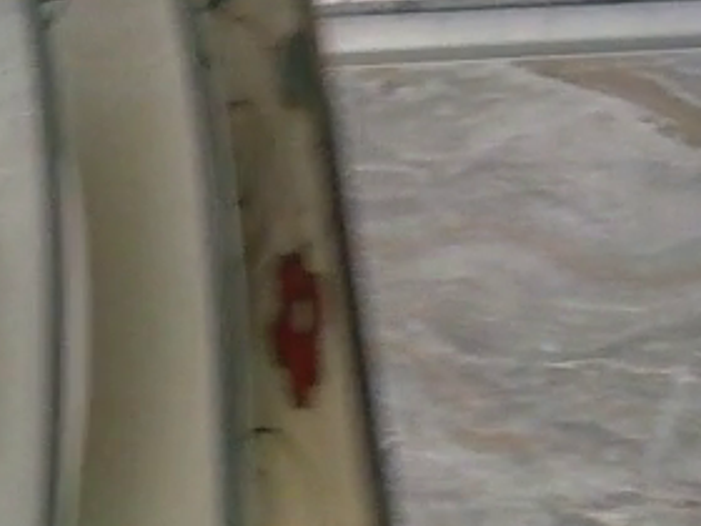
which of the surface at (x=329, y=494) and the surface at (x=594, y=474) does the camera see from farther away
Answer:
the surface at (x=594, y=474)
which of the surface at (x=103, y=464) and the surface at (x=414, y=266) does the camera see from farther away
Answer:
the surface at (x=414, y=266)
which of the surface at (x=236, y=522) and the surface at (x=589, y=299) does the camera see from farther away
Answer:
the surface at (x=589, y=299)
